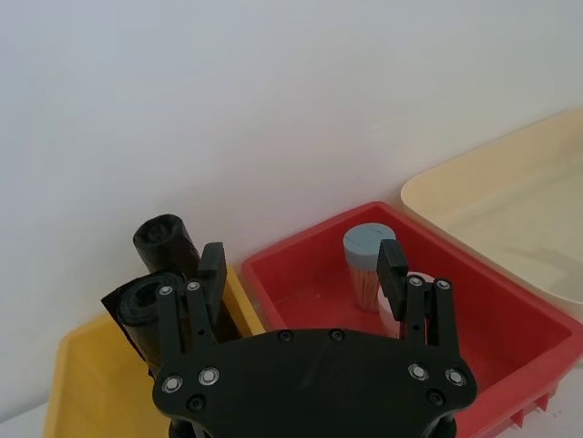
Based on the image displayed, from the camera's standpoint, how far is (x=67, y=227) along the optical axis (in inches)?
12.78

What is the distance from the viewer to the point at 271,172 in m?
0.369

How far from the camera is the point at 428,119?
0.429 meters

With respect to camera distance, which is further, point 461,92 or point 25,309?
point 461,92

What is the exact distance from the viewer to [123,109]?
0.958 feet

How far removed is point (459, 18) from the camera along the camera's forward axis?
39.4 centimetres

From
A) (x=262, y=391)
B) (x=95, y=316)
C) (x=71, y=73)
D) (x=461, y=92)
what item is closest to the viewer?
(x=262, y=391)

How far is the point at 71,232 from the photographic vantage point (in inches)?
12.89

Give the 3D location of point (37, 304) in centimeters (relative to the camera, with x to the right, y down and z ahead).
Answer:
(-24.7, 8.2, 34.6)

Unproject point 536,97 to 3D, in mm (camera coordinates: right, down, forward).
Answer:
(340, -169, 490)

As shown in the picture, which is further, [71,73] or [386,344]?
[71,73]

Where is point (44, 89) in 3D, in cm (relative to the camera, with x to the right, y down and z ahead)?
(-18.5, -9.7, 26.6)

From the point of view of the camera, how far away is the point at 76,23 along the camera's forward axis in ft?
0.844

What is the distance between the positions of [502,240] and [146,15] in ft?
1.475

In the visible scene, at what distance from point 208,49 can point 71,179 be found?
0.161 metres

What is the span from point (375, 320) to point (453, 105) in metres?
0.277

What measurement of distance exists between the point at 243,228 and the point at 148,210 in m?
0.098

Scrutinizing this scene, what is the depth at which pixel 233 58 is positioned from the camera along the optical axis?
0.314 m

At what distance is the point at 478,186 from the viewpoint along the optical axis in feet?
1.603

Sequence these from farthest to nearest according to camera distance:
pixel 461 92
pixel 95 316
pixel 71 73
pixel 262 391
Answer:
1. pixel 461 92
2. pixel 95 316
3. pixel 71 73
4. pixel 262 391

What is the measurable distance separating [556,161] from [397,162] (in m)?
0.289

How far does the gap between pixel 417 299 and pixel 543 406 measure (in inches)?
8.54

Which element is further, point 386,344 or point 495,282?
point 495,282
